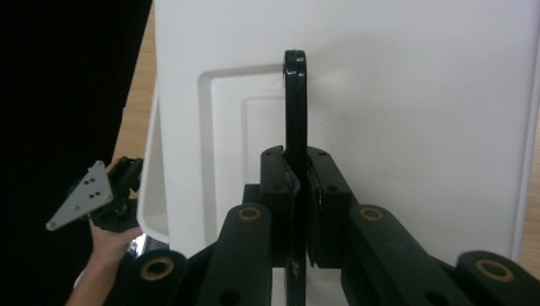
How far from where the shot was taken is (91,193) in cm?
33.0

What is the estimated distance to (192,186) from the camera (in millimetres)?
202

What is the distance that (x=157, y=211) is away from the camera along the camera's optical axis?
12.82 inches

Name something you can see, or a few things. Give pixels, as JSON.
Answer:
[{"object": "handle", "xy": [293, 109]}, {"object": "lid", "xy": [408, 96]}]

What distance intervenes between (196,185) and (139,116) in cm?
38.3

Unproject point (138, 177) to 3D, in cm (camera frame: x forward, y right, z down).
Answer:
(39.8, -18.9, 3.5)

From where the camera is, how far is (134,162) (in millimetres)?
405

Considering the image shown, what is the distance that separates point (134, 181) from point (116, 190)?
3.4 cm

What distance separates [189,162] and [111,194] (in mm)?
195

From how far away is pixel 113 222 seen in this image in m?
0.352

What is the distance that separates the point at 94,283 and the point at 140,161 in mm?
184

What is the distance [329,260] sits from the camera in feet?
0.267

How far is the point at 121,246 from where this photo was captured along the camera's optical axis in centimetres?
38.1

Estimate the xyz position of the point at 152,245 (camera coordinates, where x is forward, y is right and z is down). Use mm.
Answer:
(435, -184, 145)

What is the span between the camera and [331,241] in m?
0.080
